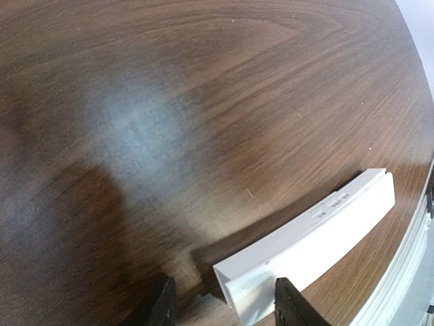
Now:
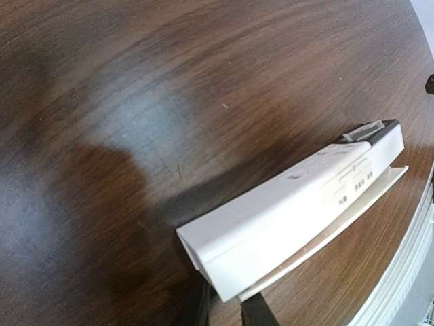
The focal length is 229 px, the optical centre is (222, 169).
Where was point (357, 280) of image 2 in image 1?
[369, 266]
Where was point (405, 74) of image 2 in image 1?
[406, 101]
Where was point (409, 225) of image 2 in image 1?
[407, 229]
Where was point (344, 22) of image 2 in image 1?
[364, 59]
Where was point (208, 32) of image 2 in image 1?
[285, 63]
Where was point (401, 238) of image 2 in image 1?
[401, 238]
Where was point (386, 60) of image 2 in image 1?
[392, 89]
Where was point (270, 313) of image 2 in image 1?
on the gripper
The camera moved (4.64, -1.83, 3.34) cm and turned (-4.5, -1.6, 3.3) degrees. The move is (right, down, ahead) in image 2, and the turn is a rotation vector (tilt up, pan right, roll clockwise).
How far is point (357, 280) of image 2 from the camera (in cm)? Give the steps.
Same point in image 1: (369, 266)
Lens distortion: too large to triangulate
Estimated depth ≈ 15.3 cm
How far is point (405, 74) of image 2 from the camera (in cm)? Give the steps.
Same point in image 1: (406, 101)
Lens distortion: too large to triangulate
Estimated depth ≈ 19.7 cm
